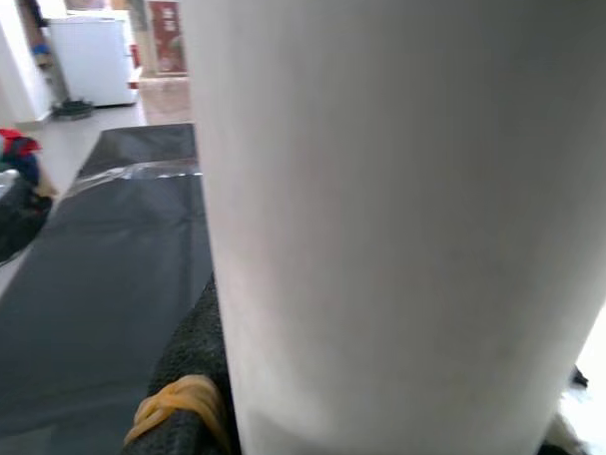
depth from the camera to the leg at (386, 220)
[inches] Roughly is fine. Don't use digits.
two inches
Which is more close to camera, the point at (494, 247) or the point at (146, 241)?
the point at (494, 247)
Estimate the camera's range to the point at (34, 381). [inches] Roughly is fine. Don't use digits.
ten inches
